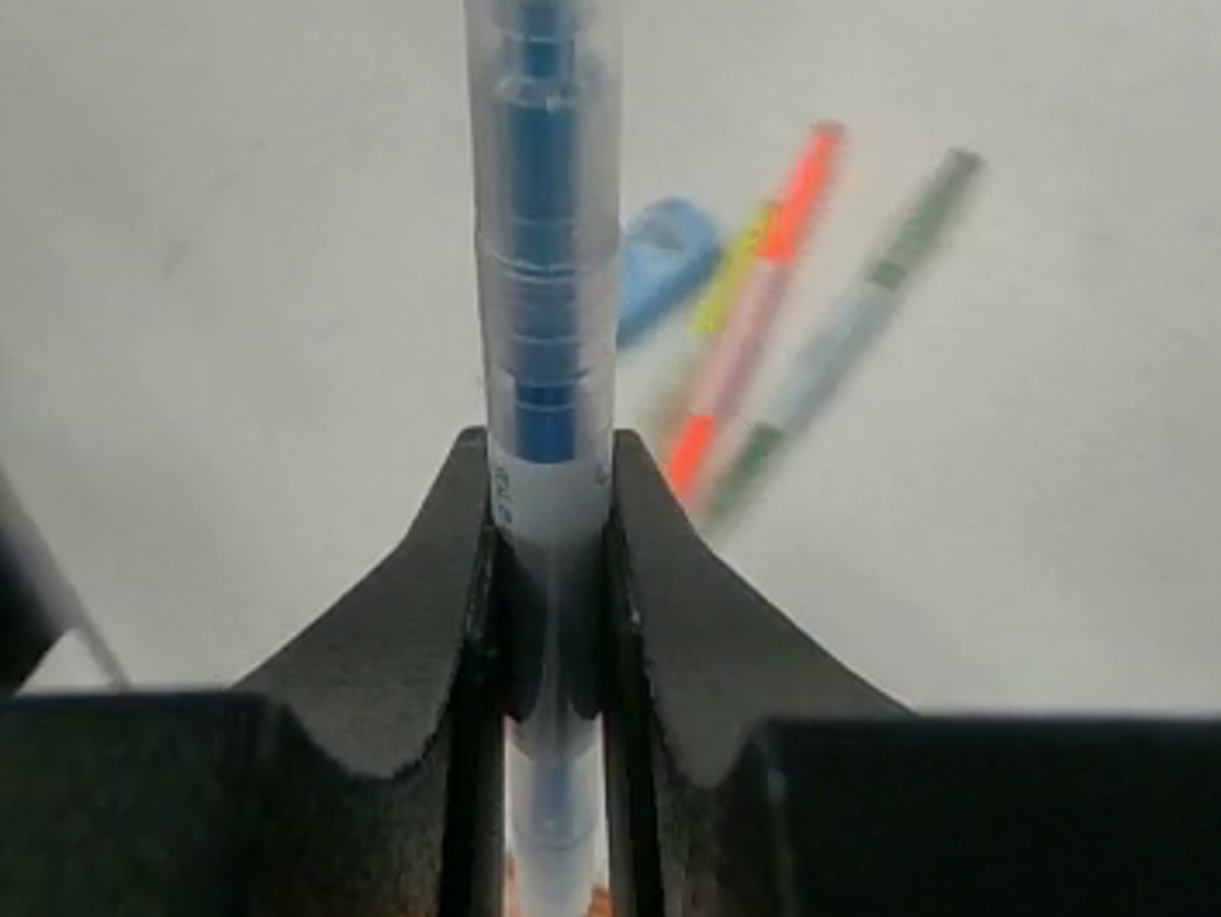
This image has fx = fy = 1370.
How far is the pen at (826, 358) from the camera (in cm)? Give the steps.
Physical size: about 12.2 cm
Edge pixels: (710, 512), (978, 160)
Size in the image = sqrt((978 - 710)^2 + (512 - 160)^2) = 442 px
Depth = focal length * physical size / size in the image = 1370 * 12.2 / 442 = 37.8 cm
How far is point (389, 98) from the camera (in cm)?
49.3
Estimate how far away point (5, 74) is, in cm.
62.0
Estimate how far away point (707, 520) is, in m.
0.381
